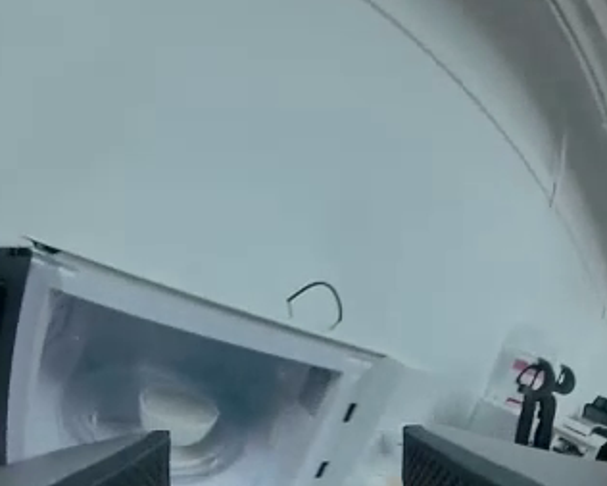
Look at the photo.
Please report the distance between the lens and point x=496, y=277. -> Approximately 126.8 cm.
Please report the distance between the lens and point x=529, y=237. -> Approximately 140.6 cm.
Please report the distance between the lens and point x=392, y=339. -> Approximately 99.7 cm.
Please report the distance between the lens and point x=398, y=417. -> Approximately 25.4 cm.
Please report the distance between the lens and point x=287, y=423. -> Approximately 30.3 cm.
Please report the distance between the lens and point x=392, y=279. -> Approximately 98.2 cm.
